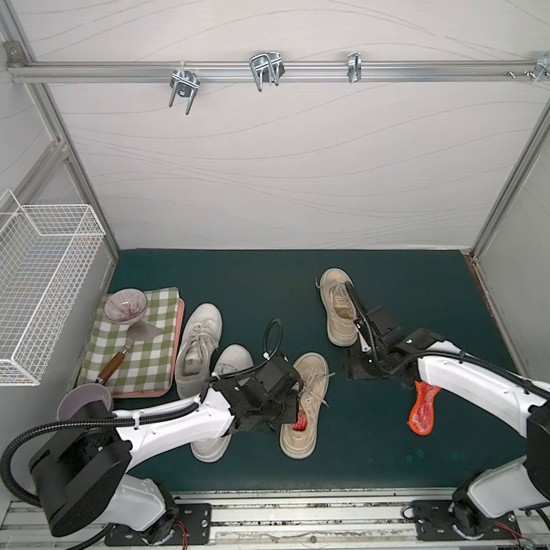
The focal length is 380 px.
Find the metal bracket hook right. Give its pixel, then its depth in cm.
(544, 69), 77.5 cm
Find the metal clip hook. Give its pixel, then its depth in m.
(354, 68), 0.796 m
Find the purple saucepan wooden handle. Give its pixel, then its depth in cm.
(73, 403), 86.8 cm
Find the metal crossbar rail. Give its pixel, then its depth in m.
(16, 71), 0.784 m
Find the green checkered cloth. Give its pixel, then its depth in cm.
(149, 365), 97.3 cm
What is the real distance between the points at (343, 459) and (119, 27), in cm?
102.6
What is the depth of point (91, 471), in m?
0.427
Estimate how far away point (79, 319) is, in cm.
105.3
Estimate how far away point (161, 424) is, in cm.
49.6
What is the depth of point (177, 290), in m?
1.117
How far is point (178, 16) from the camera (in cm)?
76.2
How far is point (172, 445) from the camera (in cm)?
51.3
